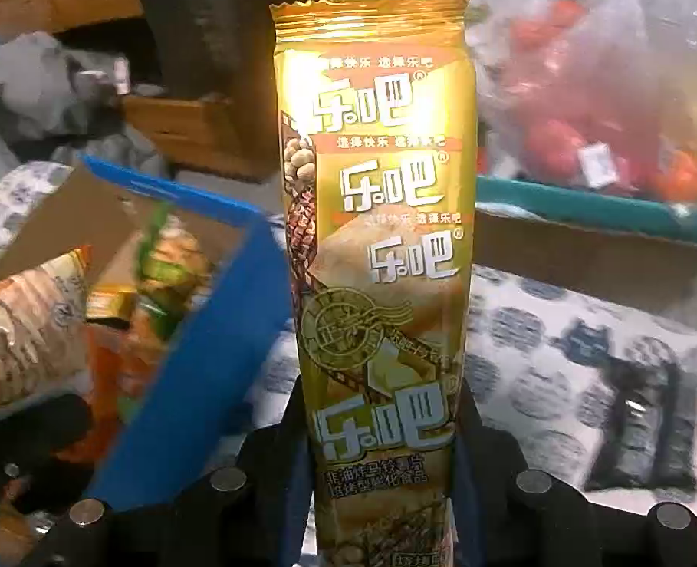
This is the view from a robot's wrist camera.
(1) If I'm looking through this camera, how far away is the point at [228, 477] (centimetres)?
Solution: 8.0 cm
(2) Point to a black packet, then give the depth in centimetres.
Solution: [646, 422], 25.2 cm
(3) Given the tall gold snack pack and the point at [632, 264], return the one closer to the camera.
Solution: the tall gold snack pack
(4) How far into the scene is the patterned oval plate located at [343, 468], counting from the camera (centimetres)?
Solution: not in view
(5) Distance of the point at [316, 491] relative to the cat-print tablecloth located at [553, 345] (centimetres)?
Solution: 27.3 cm
